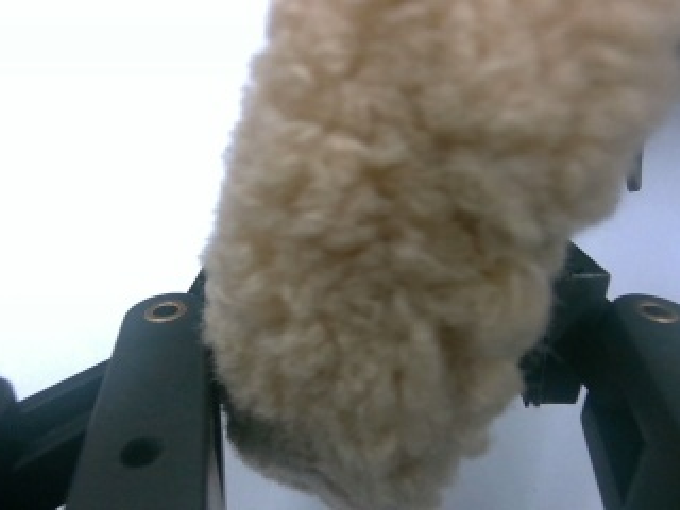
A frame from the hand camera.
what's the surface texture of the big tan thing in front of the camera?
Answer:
curly and fluffy
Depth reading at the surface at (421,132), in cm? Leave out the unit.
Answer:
6.0
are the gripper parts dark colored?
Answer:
yes, dark grey or black
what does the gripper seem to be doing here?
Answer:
holding a fuzzy item
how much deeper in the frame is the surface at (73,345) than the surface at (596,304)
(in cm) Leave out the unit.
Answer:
7.7
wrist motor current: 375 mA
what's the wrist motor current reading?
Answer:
The wrist motor current is 375 mA.
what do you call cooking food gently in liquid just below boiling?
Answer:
simmering
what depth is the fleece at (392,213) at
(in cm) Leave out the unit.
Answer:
6.1
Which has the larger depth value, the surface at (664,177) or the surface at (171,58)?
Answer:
surface at (171,58)
